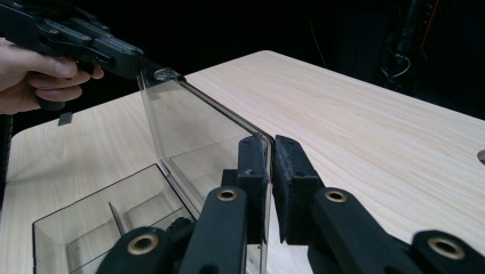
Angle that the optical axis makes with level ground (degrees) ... 37
